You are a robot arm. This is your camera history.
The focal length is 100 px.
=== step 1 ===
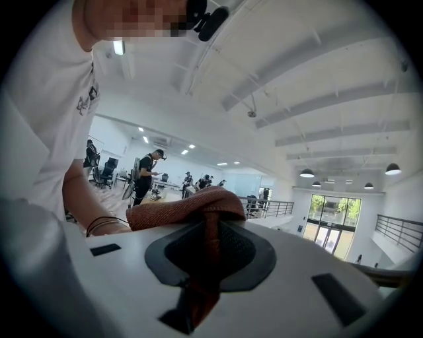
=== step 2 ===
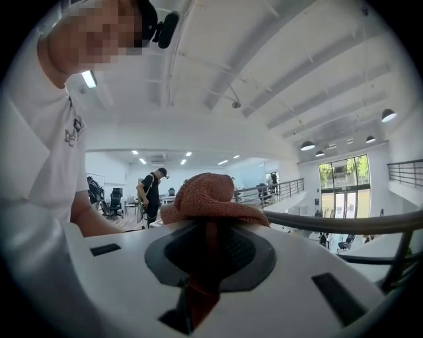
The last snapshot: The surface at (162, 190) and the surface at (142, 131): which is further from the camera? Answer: surface at (162, 190)
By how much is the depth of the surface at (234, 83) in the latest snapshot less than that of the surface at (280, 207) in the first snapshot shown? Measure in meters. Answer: 2.87
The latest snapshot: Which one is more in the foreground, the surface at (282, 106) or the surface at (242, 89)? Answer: surface at (242, 89)
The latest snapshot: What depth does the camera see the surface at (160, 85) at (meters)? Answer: 1.80
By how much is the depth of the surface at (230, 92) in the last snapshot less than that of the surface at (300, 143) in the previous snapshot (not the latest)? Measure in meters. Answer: 0.94
